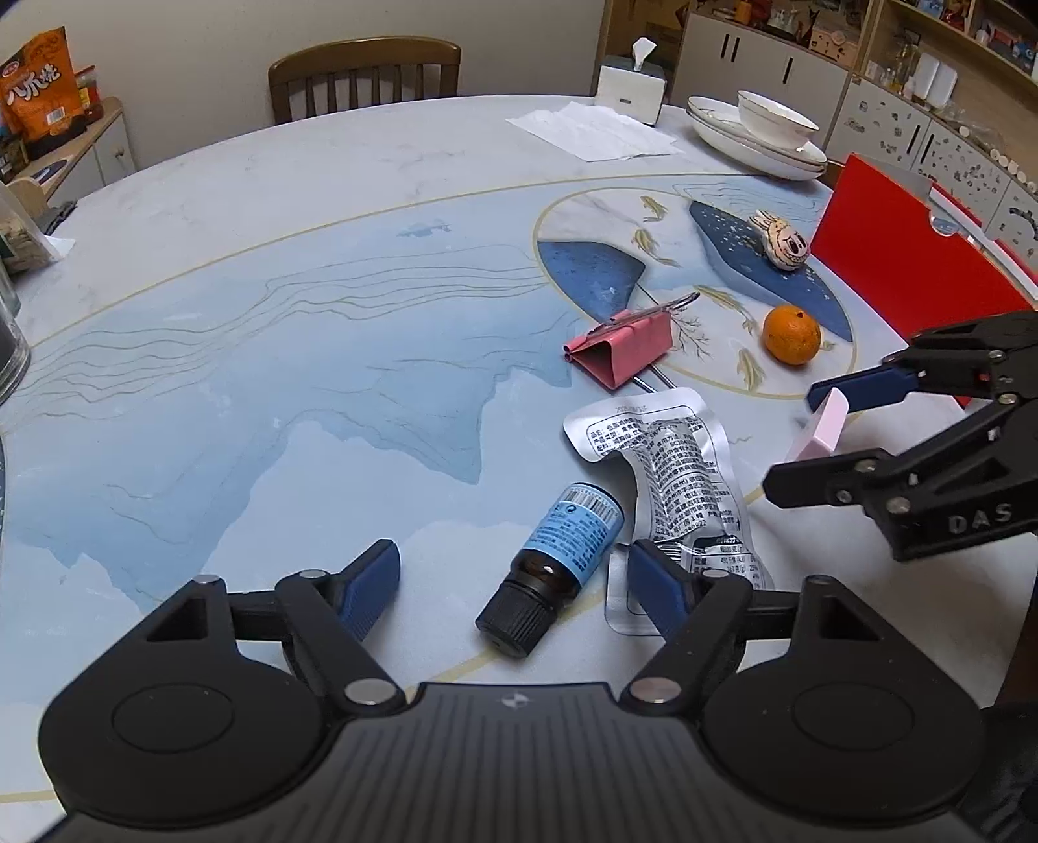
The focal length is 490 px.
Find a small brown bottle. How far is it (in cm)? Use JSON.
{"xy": [552, 571], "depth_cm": 14.7}
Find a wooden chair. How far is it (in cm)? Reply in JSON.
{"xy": [366, 56], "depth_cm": 84.2}
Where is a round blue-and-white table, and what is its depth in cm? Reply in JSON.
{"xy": [259, 362], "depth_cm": 21.9}
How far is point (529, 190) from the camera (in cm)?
35.7
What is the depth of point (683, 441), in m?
0.193
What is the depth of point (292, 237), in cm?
29.1
